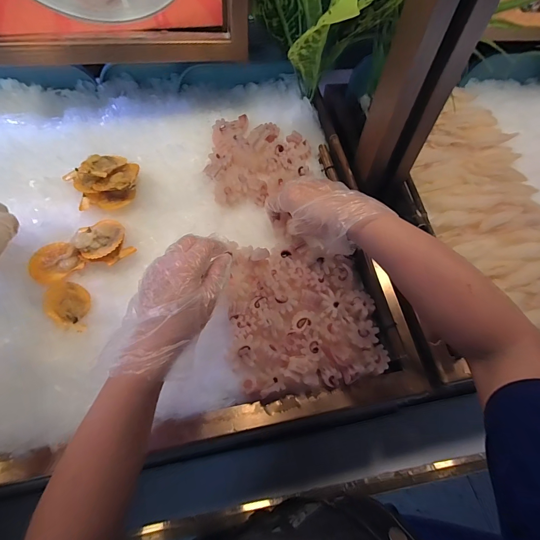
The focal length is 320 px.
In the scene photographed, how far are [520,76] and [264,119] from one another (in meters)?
0.58

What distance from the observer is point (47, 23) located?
0.40 meters

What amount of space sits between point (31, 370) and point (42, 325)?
0.06 meters

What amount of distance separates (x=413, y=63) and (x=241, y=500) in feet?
2.11

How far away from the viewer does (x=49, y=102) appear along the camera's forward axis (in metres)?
0.52

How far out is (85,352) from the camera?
386 mm

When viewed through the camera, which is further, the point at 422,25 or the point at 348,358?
the point at 348,358

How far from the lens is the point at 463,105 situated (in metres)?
0.62

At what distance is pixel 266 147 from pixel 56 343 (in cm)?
40.0

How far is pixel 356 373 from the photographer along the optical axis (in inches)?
15.91

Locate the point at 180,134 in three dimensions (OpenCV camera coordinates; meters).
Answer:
(-0.146, -0.221, 0.513)

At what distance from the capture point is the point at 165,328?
28.2 centimetres

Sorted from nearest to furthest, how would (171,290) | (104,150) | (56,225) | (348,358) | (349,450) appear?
(171,290) → (348,358) → (56,225) → (104,150) → (349,450)

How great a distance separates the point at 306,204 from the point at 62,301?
12.96 inches

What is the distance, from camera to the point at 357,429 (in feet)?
1.82

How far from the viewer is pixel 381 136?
16.07 inches

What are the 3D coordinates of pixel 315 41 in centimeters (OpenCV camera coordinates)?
(5.7, -28.9, 39.9)

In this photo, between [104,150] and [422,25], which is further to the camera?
[104,150]

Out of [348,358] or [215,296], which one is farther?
[348,358]

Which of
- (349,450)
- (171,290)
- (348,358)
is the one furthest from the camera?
(349,450)

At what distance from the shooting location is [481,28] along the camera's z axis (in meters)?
0.31

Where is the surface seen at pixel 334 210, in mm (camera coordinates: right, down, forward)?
(72, -67, 354)

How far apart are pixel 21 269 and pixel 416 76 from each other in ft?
1.74
